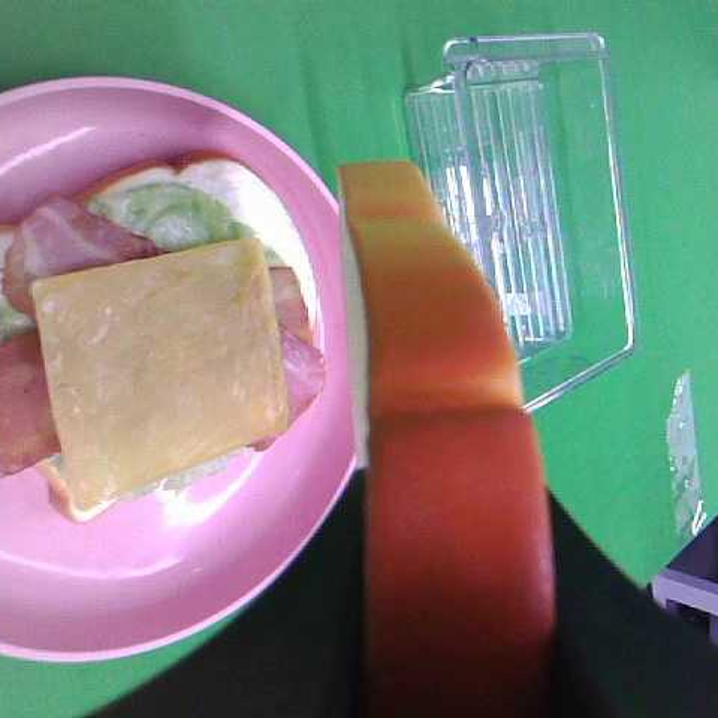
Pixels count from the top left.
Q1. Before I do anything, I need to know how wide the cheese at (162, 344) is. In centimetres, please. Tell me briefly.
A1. For the cheese at (162, 344), the width is 8 centimetres.

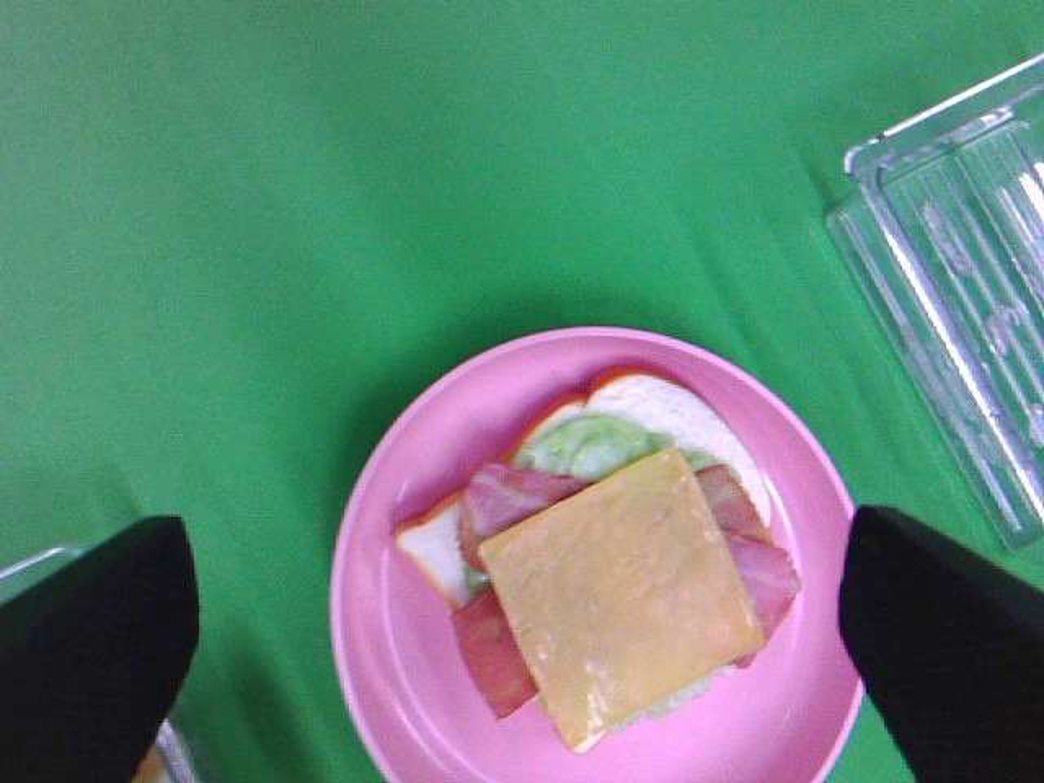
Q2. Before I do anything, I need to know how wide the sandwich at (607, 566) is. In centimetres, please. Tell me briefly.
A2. For the sandwich at (607, 566), the width is 13 centimetres.

